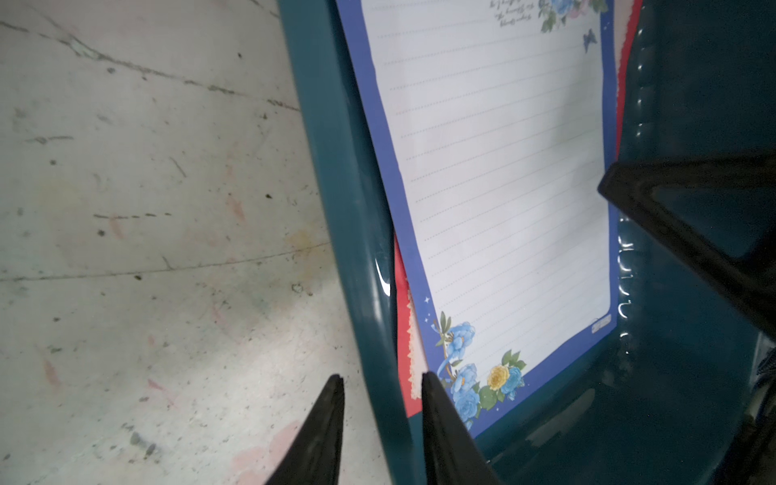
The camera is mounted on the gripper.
What is the remaining forward travel for the fingers to reach the blue-bordered stationery paper at pixel (486,79) in meters? Digits only.
0.090

how far should the hand go to the side and up or down to be in front of the blue-bordered stationery paper at pixel (486,79)
Use meters.
0.051 to the right, 0.092 up

